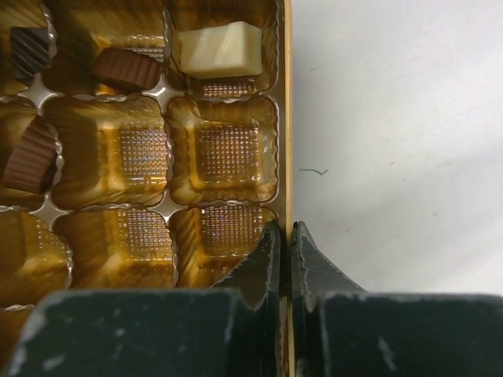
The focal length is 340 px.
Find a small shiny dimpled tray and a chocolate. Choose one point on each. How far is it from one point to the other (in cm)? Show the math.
Small shiny dimpled tray: pixel (156, 207), depth ~ 16.8 cm
Chocolate: pixel (29, 172), depth ~ 15.1 cm
Offset across the image ~ 5.4 cm
Depth offset = 16.8 - 15.1 = 1.7 cm
Total distance = sqrt(offset across the image**2 + depth offset**2) = sqrt(5.4**2 + 1.7**2) = 5.7 cm
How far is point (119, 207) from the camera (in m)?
0.173
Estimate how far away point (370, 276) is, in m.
0.218
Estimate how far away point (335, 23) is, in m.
0.194
